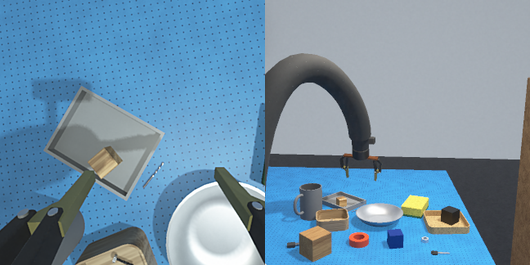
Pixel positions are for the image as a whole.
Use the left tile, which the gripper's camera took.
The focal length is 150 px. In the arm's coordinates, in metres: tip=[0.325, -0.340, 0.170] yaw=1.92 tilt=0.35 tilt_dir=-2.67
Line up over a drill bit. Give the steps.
Drill bit: at (152, 176)
Going straight down, the gripper lands at: (157, 154)
Offset right in the picture ≈ -0.009 m
Offset up in the picture ≈ -0.031 m
Picture right, in the arm's axes = (cos(yaw), sin(yaw)) = (cos(1.92), sin(1.92)) = (-0.342, 0.940)
Picture up, in the arm's axes = (-sin(yaw), cos(yaw)) = (-0.940, -0.342)
Move = offset right · picture right + offset up · picture up = -0.009 · (-0.342, 0.940) + (-0.031) · (-0.940, -0.342) = (0.032, 0.002) m
Goal = tip + move = (0.325, -0.340) + (0.032, 0.002) = (0.357, -0.338) m
Length of the move = √(0.032² + 0.002²) = 0.032 m
Lined up before the move (within 0.02 m)? 0.032 ≥ 0.02, so no
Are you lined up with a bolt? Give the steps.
Bolt: at (121, 261)
Going straight down, the gripper lands at: (157, 154)
Offset right in the picture ≈ -0.056 m
Offset up in the picture ≈ -0.147 m
Picture right, in the arm's axes = (cos(yaw), sin(yaw)) = (cos(1.92), sin(1.92)) = (-0.342, 0.940)
Picture up, in the arm's axes = (-sin(yaw), cos(yaw)) = (-0.940, -0.342)
Move = offset right · picture right + offset up · picture up = -0.056 · (-0.342, 0.940) + (-0.147) · (-0.940, -0.342) = (0.157, -0.002) m
Goal = tip + move = (0.325, -0.340) + (0.157, -0.002) = (0.482, -0.342) m
Length of the move = √(0.157² + (-0.002)²) = 0.157 m
Lined up (within 0.02 m)? 0.157 ≥ 0.02, so no
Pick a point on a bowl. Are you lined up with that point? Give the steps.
Bowl: at (217, 252)
Going straight down, the gripper lands at: (157, 154)
Offset right in the picture ≈ 0.080 m
Offset up in the picture ≈ -0.139 m
Picture right, in the arm's axes = (cos(yaw), sin(yaw)) = (cos(1.92), sin(1.92)) = (-0.342, 0.940)
Picture up, in the arm's axes = (-sin(yaw), cos(yaw)) = (-0.940, -0.342)
Move = offset right · picture right + offset up · picture up = 0.080 · (-0.342, 0.940) + (-0.139) · (-0.940, -0.342) = (0.103, 0.123) m
Goal = tip + move = (0.325, -0.340) + (0.103, 0.123) = (0.428, -0.217) m
Length of the move = √(0.103² + 0.123²) = 0.160 m
Lined up (within 0.02 m)? 0.160 ≥ 0.02, so no
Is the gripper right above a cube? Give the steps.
Cube: at (105, 161)
Going straight down, the gripper lands at: (157, 154)
Offset right in the picture ≈ -0.069 m
Offset up in the picture ≈ -0.003 m
Picture right, in the arm's axes = (cos(yaw), sin(yaw)) = (cos(1.92), sin(1.92)) = (-0.342, 0.940)
Picture up, in the arm's axes = (-sin(yaw), cos(yaw)) = (-0.940, -0.342)
Move = offset right · picture right + offset up · picture up = -0.069 · (-0.342, 0.940) + (-0.003) · (-0.940, -0.342) = (0.026, -0.064) m
Goal = tip + move = (0.325, -0.340) + (0.026, -0.064) = (0.351, -0.404) m
Length of the move = √(0.026² + (-0.064)²) = 0.069 m
Lined up (within 0.02 m)? 0.069 ≥ 0.02, so no
